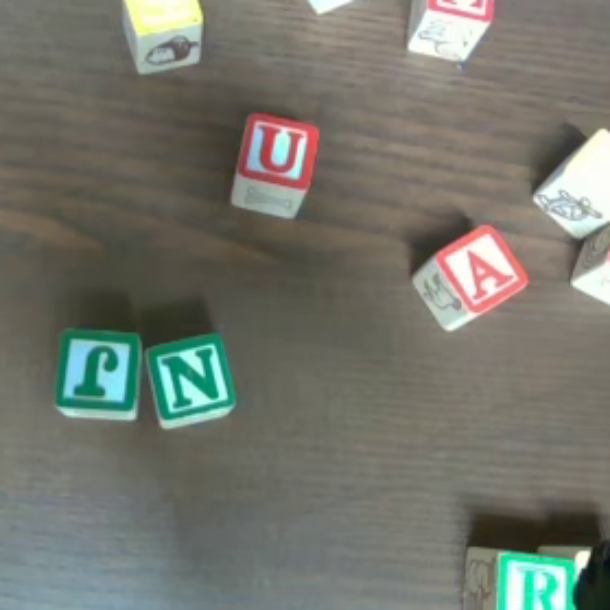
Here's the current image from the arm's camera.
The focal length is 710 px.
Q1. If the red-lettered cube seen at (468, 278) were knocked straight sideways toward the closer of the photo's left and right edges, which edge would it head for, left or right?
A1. Right.

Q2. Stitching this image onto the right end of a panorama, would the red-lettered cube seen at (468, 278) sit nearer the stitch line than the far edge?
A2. No.

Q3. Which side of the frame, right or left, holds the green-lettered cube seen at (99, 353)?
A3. Left.

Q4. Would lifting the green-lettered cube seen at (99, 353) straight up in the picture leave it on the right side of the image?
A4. No.

